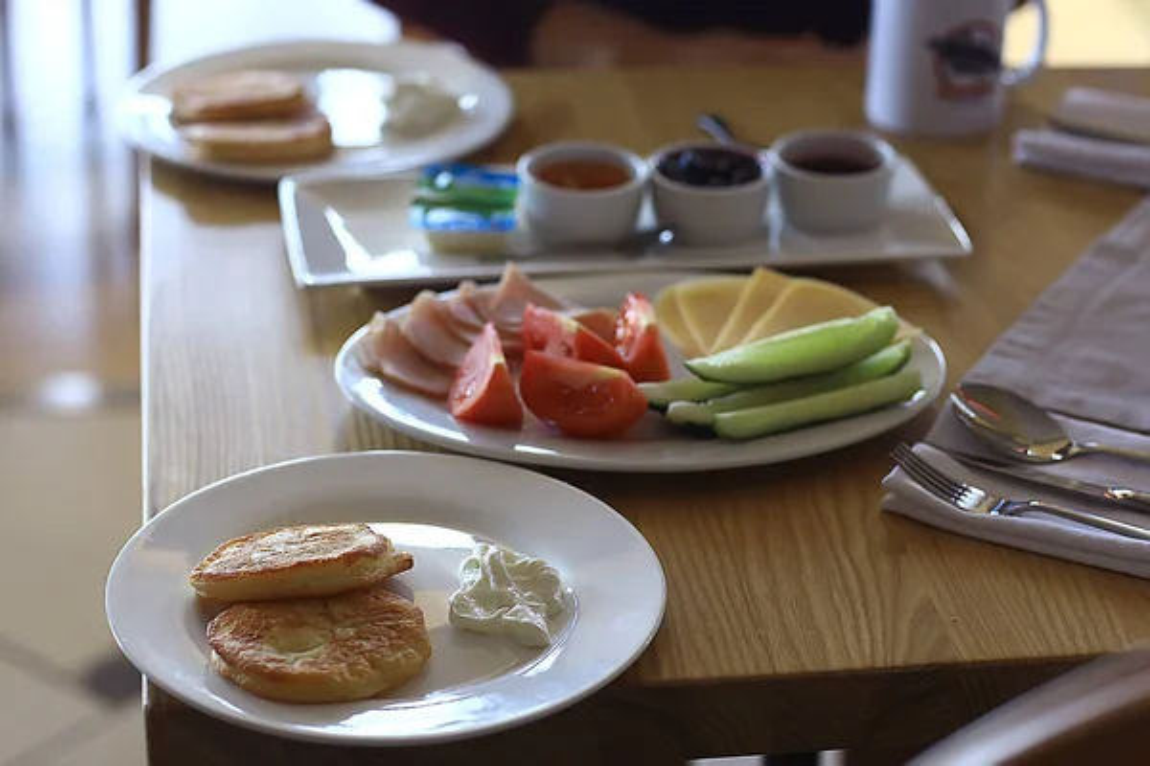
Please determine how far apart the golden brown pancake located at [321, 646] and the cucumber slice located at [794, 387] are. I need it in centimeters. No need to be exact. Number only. 27
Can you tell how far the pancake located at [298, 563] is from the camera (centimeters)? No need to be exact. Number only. 96
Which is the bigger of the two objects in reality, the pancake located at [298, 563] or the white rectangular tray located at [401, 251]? white rectangular tray
